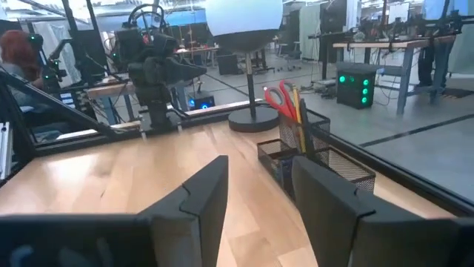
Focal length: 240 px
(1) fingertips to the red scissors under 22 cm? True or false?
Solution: false
